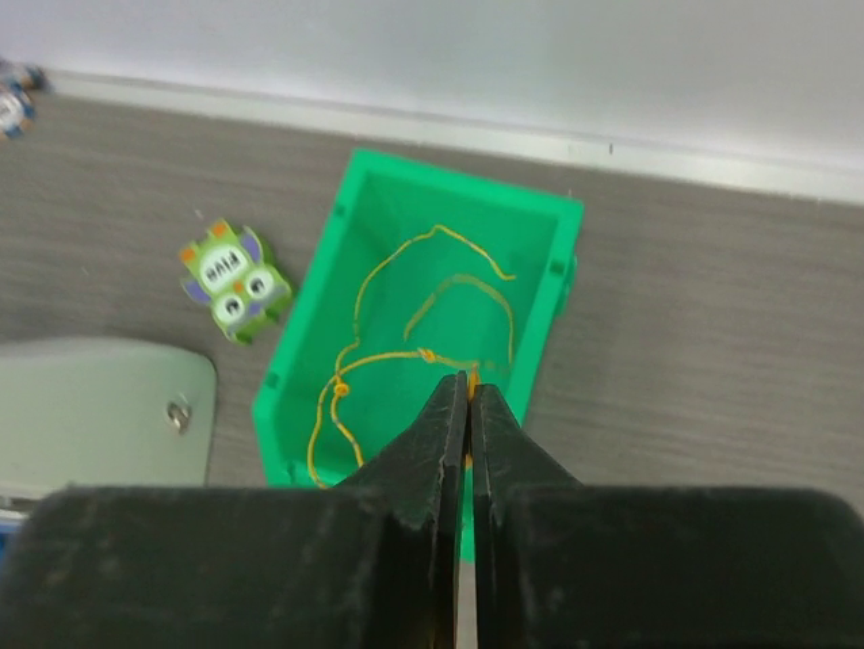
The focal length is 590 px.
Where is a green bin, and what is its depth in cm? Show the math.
Location: (406, 199)
Endpoints: (299, 298), (533, 382)
Apparent size = sqrt((533 - 299)^2 + (382 - 298)^2) = 249 px
Real size ≈ 12.0 cm
Distance from the camera = focal length * real size / apparent size = 590 * 12.0 / 249 = 28.4 cm
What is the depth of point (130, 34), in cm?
37.3
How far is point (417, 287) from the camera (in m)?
0.360
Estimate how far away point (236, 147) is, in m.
0.398
